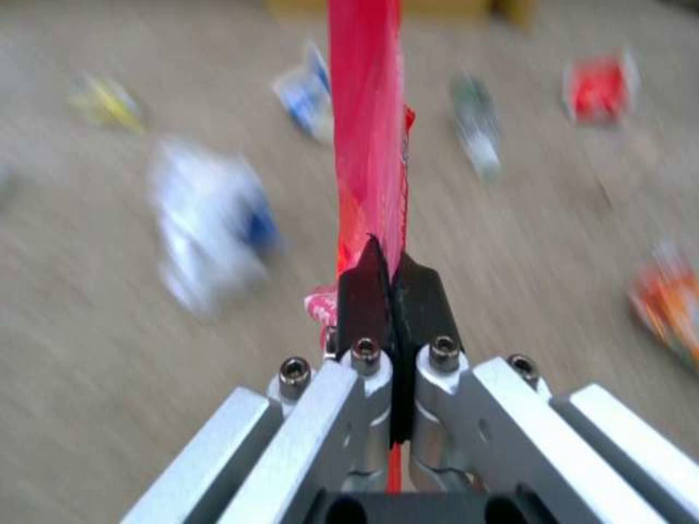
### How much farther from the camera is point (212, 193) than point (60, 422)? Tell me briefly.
The gap is 8.4 centimeters.

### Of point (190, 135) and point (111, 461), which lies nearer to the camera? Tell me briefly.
Looks like point (111, 461).

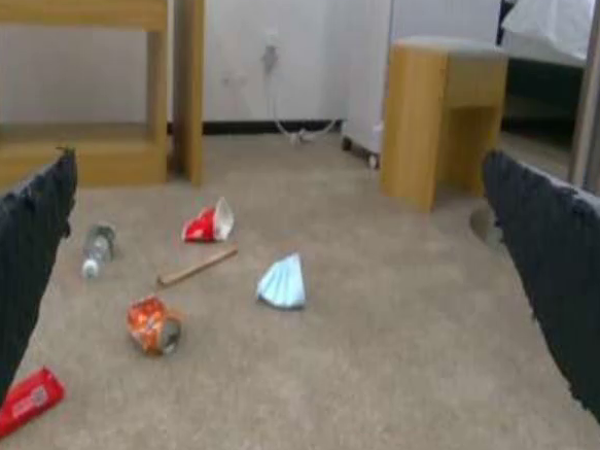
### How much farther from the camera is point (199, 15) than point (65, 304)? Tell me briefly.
The gap is 53.2 centimeters.

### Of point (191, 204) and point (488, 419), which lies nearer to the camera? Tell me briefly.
Looks like point (488, 419).

